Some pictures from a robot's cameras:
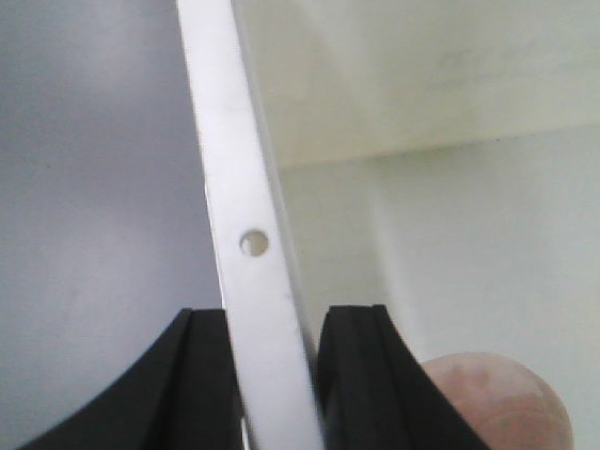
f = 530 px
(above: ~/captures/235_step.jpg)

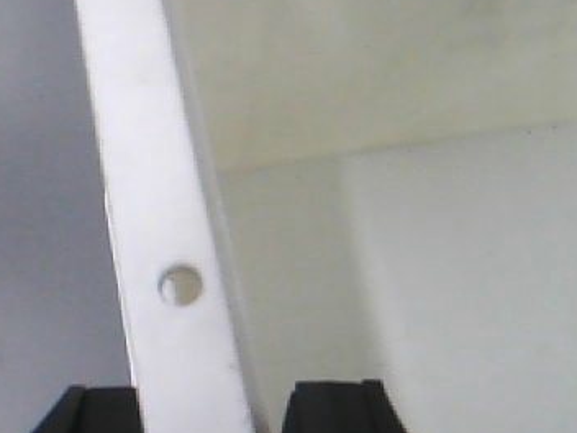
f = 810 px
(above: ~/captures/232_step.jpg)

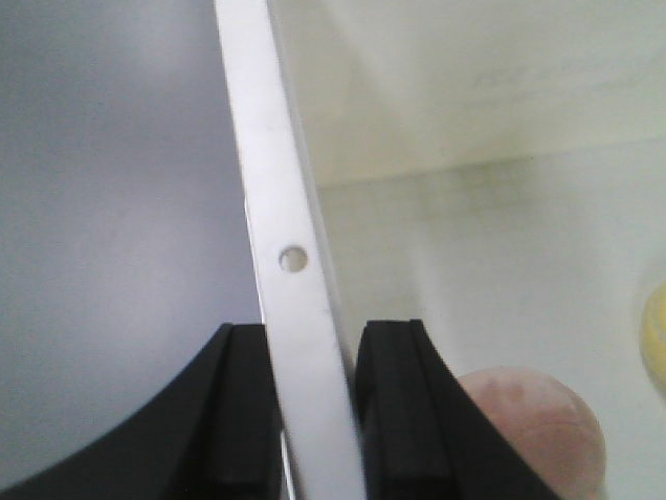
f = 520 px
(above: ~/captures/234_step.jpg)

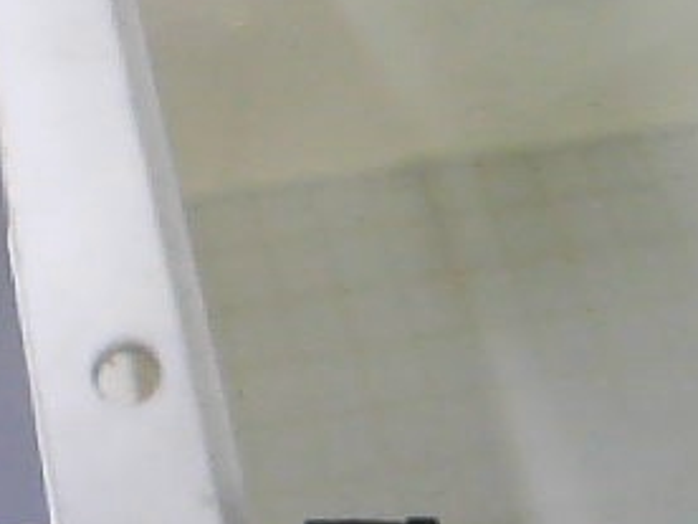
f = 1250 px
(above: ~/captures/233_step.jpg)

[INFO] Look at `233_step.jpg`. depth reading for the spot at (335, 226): 377 millimetres.
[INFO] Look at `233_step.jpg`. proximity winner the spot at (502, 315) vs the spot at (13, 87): The spot at (13, 87).
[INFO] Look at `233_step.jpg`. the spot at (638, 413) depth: 351 millimetres.
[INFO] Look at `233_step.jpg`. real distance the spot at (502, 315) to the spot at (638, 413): 45 millimetres.
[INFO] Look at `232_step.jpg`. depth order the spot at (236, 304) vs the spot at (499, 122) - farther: The spot at (499, 122).
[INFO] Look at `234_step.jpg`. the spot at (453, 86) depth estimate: 273 millimetres.
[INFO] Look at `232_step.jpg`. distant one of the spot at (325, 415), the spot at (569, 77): The spot at (569, 77).
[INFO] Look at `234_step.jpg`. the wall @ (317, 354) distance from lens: 102 millimetres.
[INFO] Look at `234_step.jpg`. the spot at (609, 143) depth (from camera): 400 millimetres.
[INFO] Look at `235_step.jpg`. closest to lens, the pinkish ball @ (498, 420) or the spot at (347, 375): The spot at (347, 375).
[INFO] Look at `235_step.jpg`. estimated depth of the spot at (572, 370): 308 millimetres.
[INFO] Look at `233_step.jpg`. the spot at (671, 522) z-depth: 332 millimetres.
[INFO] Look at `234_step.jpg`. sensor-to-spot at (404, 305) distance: 330 millimetres.
